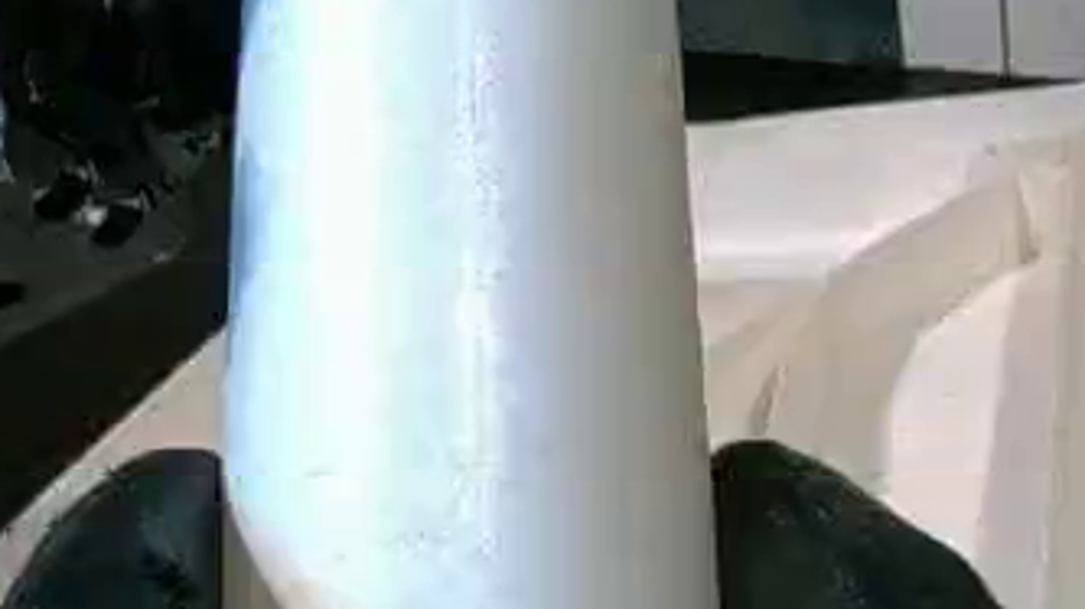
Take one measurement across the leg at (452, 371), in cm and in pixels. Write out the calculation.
Actual size ≈ 3.6 cm
Edge pixels: (229, 371), (702, 371)
Size in the image = 702 - 229 = 473 px
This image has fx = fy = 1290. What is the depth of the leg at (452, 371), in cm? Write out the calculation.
Distance from the camera = focal length · actual size / size in the image = 1290 · 3.6 / 473 = 9.8 cm
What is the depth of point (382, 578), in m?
0.088
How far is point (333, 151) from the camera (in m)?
0.100
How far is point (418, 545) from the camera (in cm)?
8.8
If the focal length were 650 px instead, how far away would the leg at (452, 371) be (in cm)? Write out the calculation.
Distance from the camera = focal length · actual size / size in the image = 650 · 3.6 / 473 = 4.9 cm
